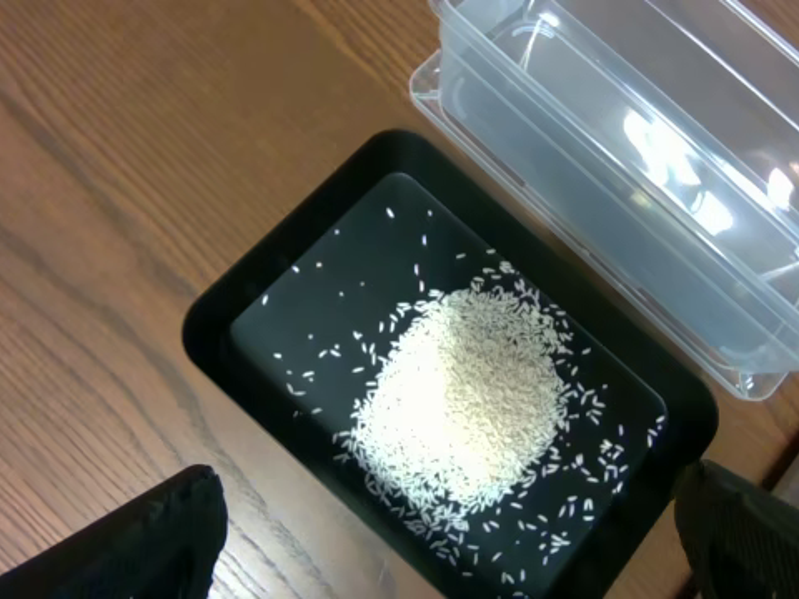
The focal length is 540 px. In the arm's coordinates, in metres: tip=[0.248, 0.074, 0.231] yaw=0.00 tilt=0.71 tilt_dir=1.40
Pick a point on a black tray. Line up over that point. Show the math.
Black tray: pixel (270, 305)
Going straight down, the gripper lands at: (386, 451)
Gap right in the image ≈ -0.075 m
Gap up in the image ≈ 0.088 m
Image right, in the arm's axes = (cos(yaw), sin(yaw)) = (cos(0.00), sin(0.00)) = (1.000, 0.000)
Image up, in the arm's axes = (-sin(yaw), cos(yaw)) = (0.000, 1.000)
Move = gap right * image right + gap up * image up = -0.075 * (1.000, 0.000) + 0.088 * (0.000, 1.000) = (-0.075, 0.088) m
Target = tip + move = (0.248, 0.074) + (-0.075, 0.088) = (0.173, 0.162) m
Length of the move = sqrt((-0.075)^2 + 0.088^2) = 0.116 m
Already lined up (within 0.02 m)? 0.116 >= 0.02, so no
